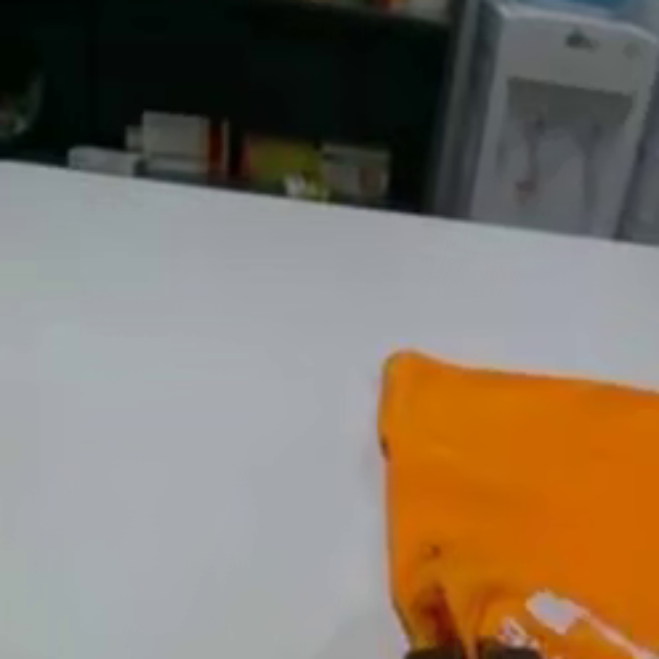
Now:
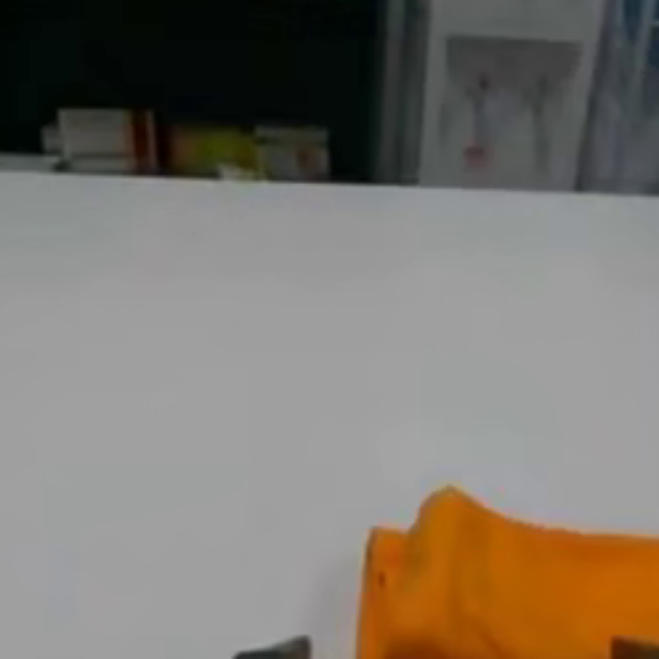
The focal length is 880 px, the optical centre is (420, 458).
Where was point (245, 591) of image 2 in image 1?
[307, 517]
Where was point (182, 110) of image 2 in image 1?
[257, 122]
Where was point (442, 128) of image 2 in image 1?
[498, 162]
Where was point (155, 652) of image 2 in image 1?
[242, 549]
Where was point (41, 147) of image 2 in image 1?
[124, 144]
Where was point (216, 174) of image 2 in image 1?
[284, 185]
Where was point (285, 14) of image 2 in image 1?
[361, 43]
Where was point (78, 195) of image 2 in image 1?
[181, 205]
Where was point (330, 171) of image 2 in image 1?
[389, 192]
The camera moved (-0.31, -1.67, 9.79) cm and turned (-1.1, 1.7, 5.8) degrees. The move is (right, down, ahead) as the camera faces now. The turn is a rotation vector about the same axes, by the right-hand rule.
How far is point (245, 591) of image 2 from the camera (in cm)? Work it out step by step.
Same point in image 1: (307, 517)
Lens distortion: small
With the camera's turn undone = (307, 517) rotated by (1.1, -1.7, -5.8) degrees = (286, 513)
Disparity in y = 513 − 591 = -78 px
Pixels from centre = 513 − 458 = 55 px
Depth = (focal length × move down − pixels from centre × move ahead) ÷ disparity = (880 × (-1.67) − 55 × 9.79) ÷ (-78) = (-1469.6 − 538.45) ÷ (-78) = -2008.05 ÷ (-78) = 25.7 cm
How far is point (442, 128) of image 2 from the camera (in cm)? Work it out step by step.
Same point in image 1: (498, 162)
Lens distortion: small
With the camera's turn undone = (498, 162) rotated by (1.1, -1.7, -5.8) degrees = (441, 139)
Disparity in y = 139 − 128 = 11 px
Pixels from centre = 139 − 458 = -319 px
Depth = (focal length × move down − pixels from centre × move ahead) ÷ disparity = (880 × (-1.67) − (-319) × 9.79) ÷ 11 = (-1469.6 − (-3123.01)) ÷ 11 = 1653.41 ÷ 11 = 150.3 cm
